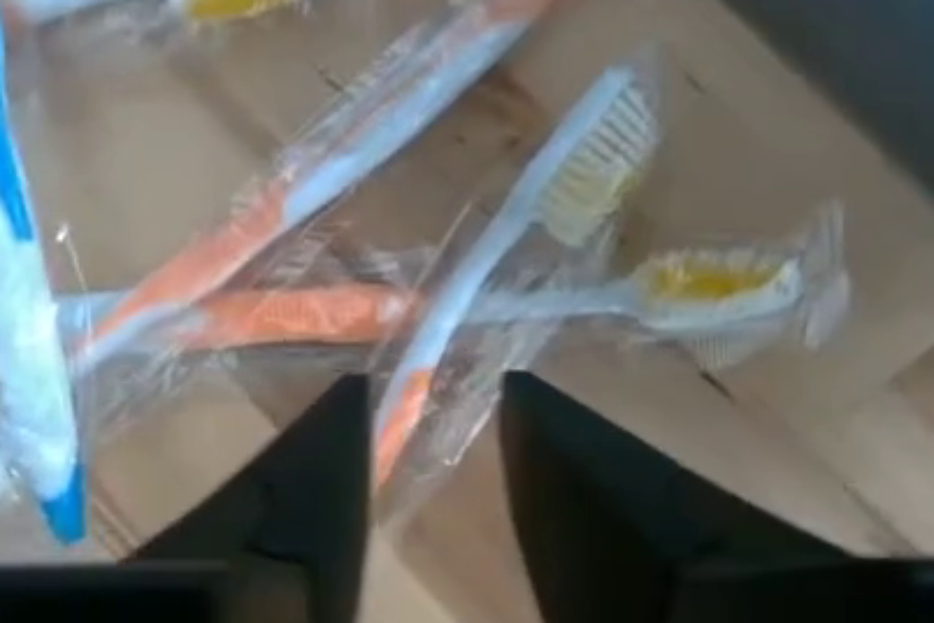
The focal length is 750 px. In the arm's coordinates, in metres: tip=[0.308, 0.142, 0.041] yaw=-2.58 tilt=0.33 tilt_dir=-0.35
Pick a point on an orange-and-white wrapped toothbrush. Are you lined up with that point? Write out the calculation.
Orange-and-white wrapped toothbrush: pixel (491, 242)
Spot straight below the gripper: (471, 341)
Offset right in the picture: about 0.005 m
Offset up in the picture: about 0.021 m
Picture right, in the arm's axes = (cos(yaw), sin(yaw)) = (cos(-2.58), sin(-2.58)) = (-0.846, -0.533)
Picture up, in the arm's axes = (-sin(yaw), cos(yaw)) = (0.533, -0.846)
Move = offset right * picture right + offset up * picture up = 0.005 * (-0.846, -0.533) + 0.021 * (0.533, -0.846) = (0.007, -0.020) m
Goal = tip + move = (0.308, 0.142) + (0.007, -0.020) = (0.315, 0.122) m
Distance to move = sqrt(0.007^2 + (-0.020)^2) = 0.021 m
Lined up (within 0.02 m)? 0.021 >= 0.02, so no
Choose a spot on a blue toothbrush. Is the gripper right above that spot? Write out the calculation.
Blue toothbrush: pixel (1, 270)
Spot straight below the gripper: (471, 341)
Offset right in the picture: about -0.089 m
Offset up in the picture: about 0.015 m
Picture right, in the arm's axes = (cos(yaw), sin(yaw)) = (cos(-2.58), sin(-2.58)) = (-0.846, -0.533)
Picture up, in the arm's axes = (-sin(yaw), cos(yaw)) = (0.533, -0.846)
Move = offset right * picture right + offset up * picture up = -0.089 * (-0.846, -0.533) + 0.015 * (0.533, -0.846) = (0.083, 0.035) m
Goal = tip + move = (0.308, 0.142) + (0.083, 0.035) = (0.391, 0.177) m
Distance to move = sqrt(0.083^2 + 0.035^2) = 0.090 m
Lined up (within 0.02 m)? 0.090 >= 0.02, so no
